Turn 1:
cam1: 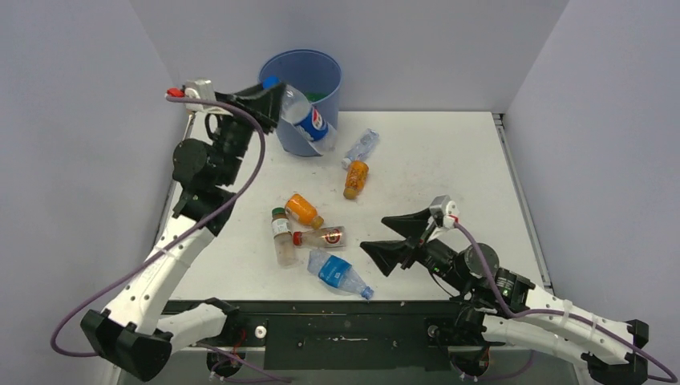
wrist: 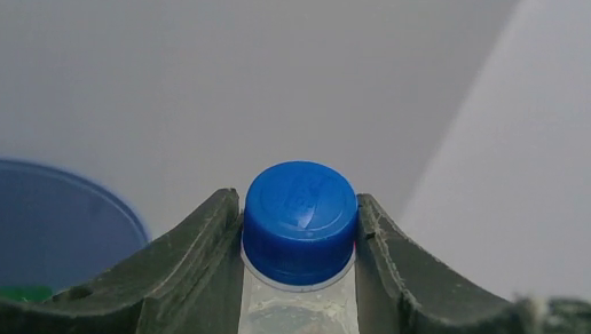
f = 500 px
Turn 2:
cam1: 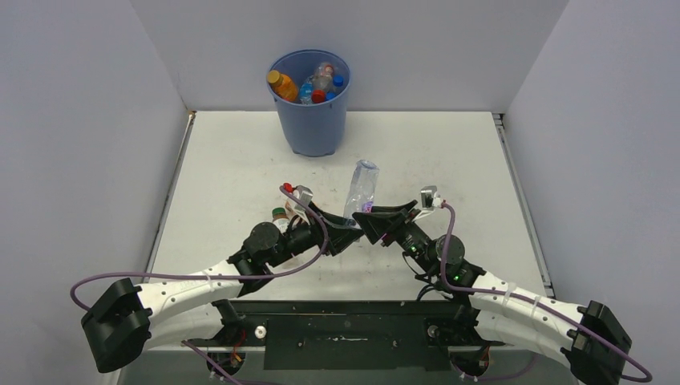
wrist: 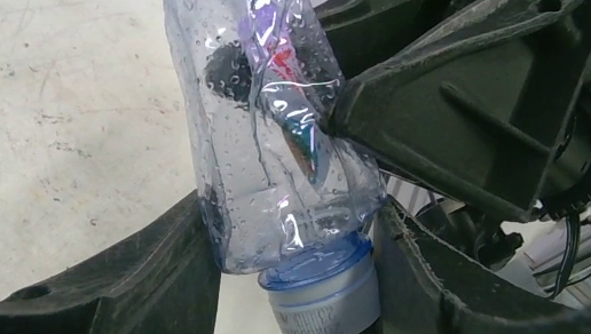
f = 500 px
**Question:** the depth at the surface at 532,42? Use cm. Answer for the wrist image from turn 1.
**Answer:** 84.1

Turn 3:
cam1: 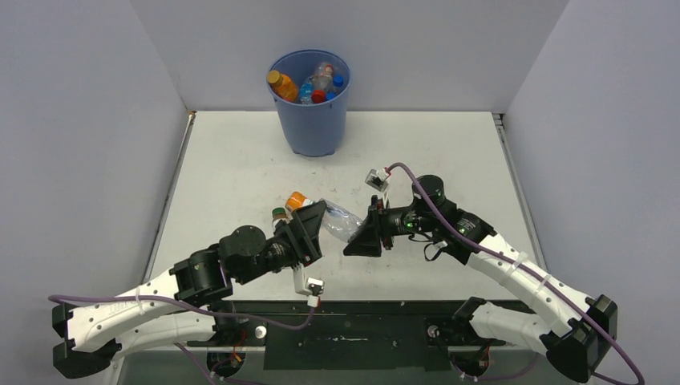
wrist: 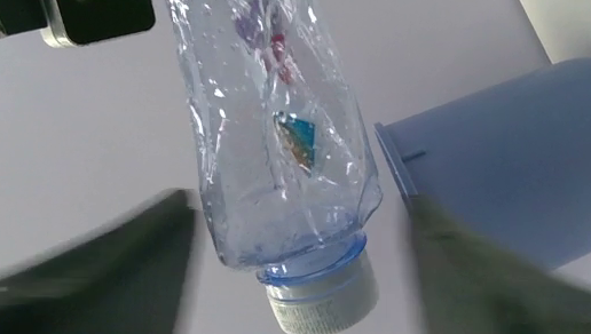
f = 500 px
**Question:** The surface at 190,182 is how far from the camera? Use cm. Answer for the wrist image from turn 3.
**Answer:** 77.2

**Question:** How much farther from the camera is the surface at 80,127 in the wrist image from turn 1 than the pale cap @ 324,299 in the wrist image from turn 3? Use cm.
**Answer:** 43.3

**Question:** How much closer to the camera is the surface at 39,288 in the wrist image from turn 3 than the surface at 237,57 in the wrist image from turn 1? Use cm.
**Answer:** 52.8

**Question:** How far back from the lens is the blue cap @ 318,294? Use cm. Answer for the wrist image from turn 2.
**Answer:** 11.5

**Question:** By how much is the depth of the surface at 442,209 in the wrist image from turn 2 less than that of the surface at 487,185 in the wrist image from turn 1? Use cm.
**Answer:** 45.4

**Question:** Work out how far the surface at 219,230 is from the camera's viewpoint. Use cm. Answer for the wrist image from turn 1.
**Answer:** 11.1

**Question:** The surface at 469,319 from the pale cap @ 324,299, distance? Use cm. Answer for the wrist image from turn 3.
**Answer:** 3.7

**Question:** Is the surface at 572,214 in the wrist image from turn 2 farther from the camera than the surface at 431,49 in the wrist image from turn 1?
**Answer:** No.

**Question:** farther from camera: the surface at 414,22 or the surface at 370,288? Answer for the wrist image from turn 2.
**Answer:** surface at 414,22

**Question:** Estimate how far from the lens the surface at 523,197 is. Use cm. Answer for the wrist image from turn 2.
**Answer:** 15.0

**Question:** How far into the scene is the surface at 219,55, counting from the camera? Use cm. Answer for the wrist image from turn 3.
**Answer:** 10.7

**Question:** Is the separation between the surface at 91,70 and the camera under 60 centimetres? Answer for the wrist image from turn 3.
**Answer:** No.

